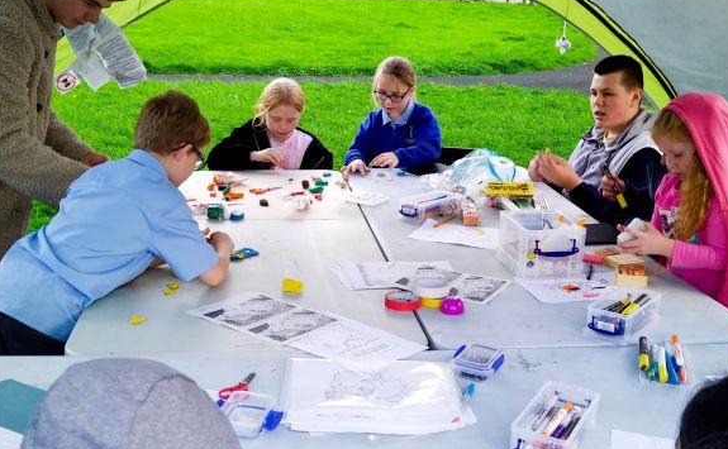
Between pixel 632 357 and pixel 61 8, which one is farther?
pixel 61 8

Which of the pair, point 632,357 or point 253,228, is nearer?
point 632,357

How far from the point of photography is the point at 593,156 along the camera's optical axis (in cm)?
380

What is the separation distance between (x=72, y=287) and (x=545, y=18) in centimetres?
1509

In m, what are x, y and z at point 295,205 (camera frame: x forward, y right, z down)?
(3.40, -0.28, -0.08)

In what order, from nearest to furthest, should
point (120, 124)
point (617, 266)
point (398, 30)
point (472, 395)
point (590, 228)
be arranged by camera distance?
1. point (472, 395)
2. point (617, 266)
3. point (590, 228)
4. point (120, 124)
5. point (398, 30)

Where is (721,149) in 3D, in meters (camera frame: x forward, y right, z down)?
(2.54, 1.15, -0.24)

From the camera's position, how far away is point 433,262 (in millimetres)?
2669

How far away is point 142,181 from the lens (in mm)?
2340

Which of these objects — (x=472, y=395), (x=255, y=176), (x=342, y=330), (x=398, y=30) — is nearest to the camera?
(x=472, y=395)

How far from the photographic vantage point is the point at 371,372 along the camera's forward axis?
179 cm

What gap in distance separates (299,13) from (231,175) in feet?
37.0

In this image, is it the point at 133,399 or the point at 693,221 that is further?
the point at 693,221

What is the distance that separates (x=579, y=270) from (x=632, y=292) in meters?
0.27

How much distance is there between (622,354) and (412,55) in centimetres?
1042

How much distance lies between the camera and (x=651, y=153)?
3.35 m

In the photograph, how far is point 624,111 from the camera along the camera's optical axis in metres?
3.59

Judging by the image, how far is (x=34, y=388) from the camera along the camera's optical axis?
1.72m

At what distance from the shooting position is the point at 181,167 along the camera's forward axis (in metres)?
2.46

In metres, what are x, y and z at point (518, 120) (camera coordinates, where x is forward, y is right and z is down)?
(8.49, 1.63, -1.10)

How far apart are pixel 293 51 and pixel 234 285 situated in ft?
31.8

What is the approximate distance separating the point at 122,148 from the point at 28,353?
487cm

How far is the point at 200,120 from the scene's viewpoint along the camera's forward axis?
2481mm
